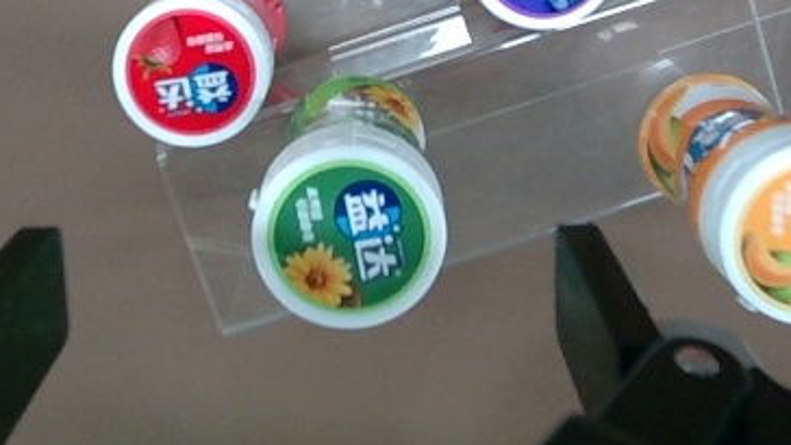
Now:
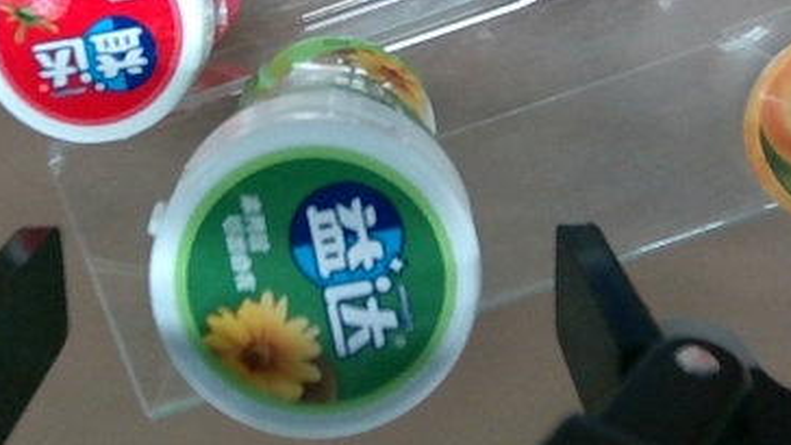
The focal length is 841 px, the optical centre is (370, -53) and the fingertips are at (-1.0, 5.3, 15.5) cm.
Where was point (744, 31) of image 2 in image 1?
[642, 70]
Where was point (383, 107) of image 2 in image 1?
[388, 133]
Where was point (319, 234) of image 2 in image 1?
[352, 210]
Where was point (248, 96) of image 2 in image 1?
[299, 119]
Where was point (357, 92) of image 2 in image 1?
[371, 122]
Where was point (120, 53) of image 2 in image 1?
[213, 87]
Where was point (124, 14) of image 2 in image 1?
[216, 61]
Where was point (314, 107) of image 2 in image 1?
[345, 135]
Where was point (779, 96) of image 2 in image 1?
[660, 120]
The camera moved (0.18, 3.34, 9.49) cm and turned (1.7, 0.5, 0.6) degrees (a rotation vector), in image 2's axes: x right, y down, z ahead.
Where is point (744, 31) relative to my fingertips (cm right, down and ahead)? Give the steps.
Match in image 1: (642, 70)
Lens distortion: small
With the camera's turn undone = (642, 70) rotated by (-1.7, -0.5, -0.6) degrees = (637, 92)
Shift in x = 637 - 744 = -107 px
Pixels from centre = 637 - 370 = 267 px
Depth = (focal length * move right - pixels from centre * move ahead) / shift = (841 * 0.18 - 267 * 9.49) / (-107) = (151.38 - 2533.83) / (-107) = -2382.45 / (-107) = 22.3 cm
Right of the camera = (x - centre x) * depth / focal length = (744 - 370) * 22.3 / 841 = 9.9 cm
Down from the camera = (y - centre y) * depth / focal length = (31 - (-53)) * 22.3 / 841 = 2.2 cm
Offset = (right, down, depth) - fingertips = (9.9, 2.2, 22.3) - (-1.0, 5.3, 15.5) = (10.9, -3.1, 6.8) cm
Between the fingers? no
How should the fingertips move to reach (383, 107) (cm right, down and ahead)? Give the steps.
Match in image 1: (388, 133)
Lens distortion: small
With the camera's turn undone = (388, 133) rotated by (-1.7, -0.5, -0.6) degrees = (383, 159)
Shift in y = 159 - 107 = 52 px
Pixels from centre = 159 - (-53) = 212 px
Depth = (focal length * move down - pixels from centre * move ahead) / shift = (841 * 3.34 - 212 * 9.49) / 52 = (2808.94 - 2011.88) / 52 = 797.06 / 52 = 15.3 cm
Right of the camera = (x - centre x) * depth / focal length = (383 - 370) * 15.3 / 841 = 0.2 cm
Down from the camera = (y - centre y) * depth / focal length = (107 - (-53)) * 15.3 / 841 = 2.9 cm
Offset = (right, down, depth) - fingertips = (0.2, 2.9, 15.3) - (-1.0, 5.3, 15.5) = (1.2, -2.4, -0.2) cm
Between the fingers? no
